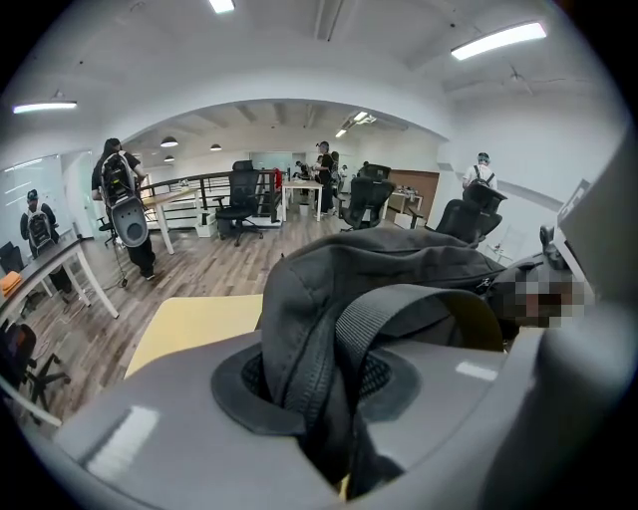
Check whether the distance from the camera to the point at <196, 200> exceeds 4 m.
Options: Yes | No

No

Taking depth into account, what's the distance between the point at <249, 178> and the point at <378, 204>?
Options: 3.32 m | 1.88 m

1.88 m

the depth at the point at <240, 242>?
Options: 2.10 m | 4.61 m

2.10 m

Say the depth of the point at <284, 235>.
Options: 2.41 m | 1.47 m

2.41 m

